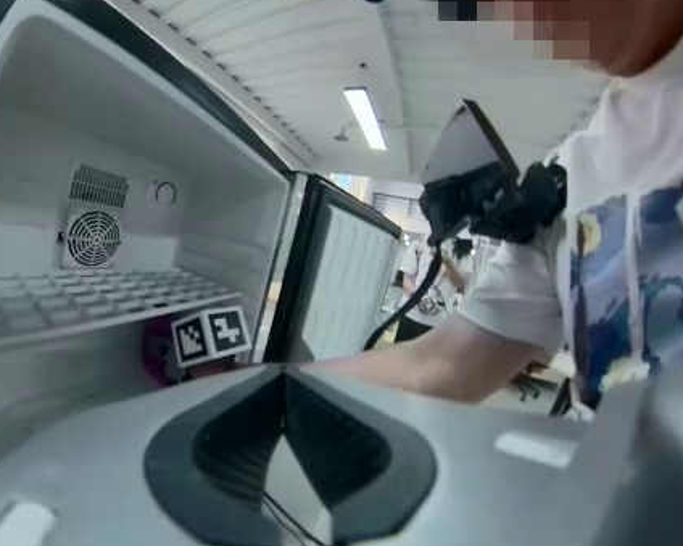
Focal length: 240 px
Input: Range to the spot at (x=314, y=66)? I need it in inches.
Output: The depth is 72.3 inches.
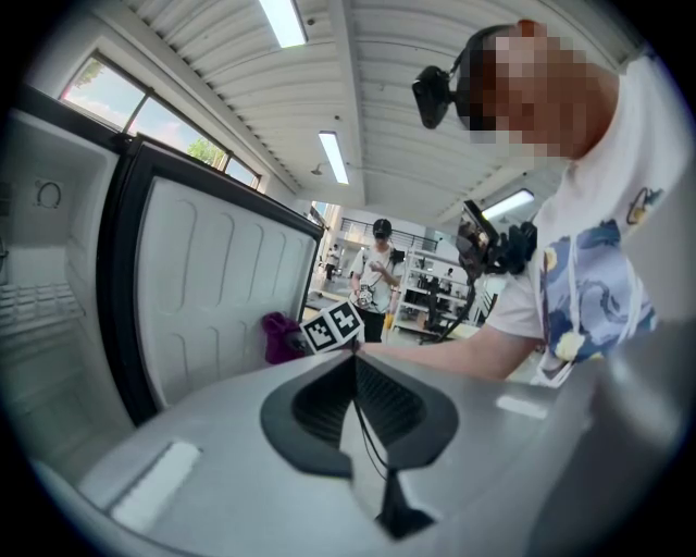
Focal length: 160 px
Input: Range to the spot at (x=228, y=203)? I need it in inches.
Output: The depth is 6.9 inches.
